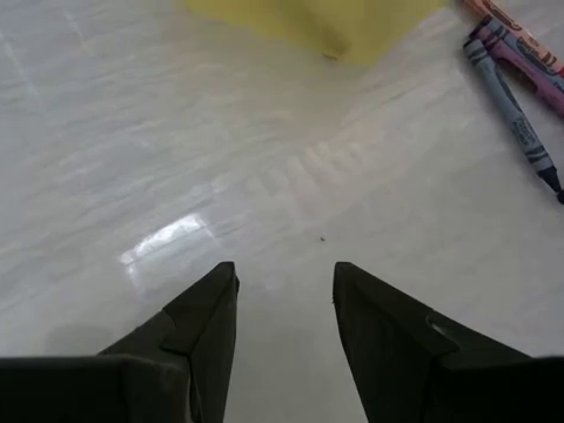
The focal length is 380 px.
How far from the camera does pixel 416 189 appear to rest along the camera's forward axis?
19.1 centimetres

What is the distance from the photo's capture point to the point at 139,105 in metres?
0.163

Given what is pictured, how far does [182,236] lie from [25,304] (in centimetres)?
6.3

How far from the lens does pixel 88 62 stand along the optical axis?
0.529 ft

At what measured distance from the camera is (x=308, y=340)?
158 millimetres

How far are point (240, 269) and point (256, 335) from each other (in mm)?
27

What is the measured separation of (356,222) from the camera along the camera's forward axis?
0.178 m

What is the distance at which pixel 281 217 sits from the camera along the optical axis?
0.551 feet

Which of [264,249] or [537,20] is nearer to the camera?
[264,249]

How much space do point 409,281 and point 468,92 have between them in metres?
0.114

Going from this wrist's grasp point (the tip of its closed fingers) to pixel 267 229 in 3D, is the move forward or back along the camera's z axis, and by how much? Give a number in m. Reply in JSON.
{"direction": "forward", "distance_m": 0.055}

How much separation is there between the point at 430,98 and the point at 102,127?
0.165 meters

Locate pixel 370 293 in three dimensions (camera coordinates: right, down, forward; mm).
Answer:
(19, 18, 85)

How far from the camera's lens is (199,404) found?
0.209 ft

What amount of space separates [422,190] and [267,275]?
89 mm

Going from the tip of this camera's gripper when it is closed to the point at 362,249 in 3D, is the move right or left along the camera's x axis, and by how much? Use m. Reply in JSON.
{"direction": "right", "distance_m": 0.035}

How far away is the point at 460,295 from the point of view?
0.183 metres

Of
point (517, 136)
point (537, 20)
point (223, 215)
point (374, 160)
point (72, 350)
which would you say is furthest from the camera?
point (537, 20)

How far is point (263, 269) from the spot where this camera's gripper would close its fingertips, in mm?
51

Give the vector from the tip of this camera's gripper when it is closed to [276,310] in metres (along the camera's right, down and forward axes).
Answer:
(-0.003, 0.021, 0.047)

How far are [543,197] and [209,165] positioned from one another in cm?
17.6

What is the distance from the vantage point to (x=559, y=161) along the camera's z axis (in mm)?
222

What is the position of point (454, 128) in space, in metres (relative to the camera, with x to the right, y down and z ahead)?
(0.090, -0.044, 0.208)

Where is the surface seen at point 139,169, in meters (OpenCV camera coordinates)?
(-0.060, -0.018, 0.156)

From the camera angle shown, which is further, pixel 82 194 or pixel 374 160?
pixel 374 160

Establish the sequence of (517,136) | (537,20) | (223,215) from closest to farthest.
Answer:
1. (223,215)
2. (517,136)
3. (537,20)

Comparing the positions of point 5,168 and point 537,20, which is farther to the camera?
point 537,20
